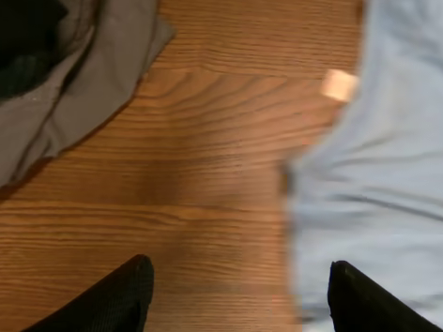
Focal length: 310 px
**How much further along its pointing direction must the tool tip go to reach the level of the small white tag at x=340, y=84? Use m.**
About 0.221 m, forward only.

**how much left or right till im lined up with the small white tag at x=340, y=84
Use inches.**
For the small white tag at x=340, y=84: 3.6 in right.

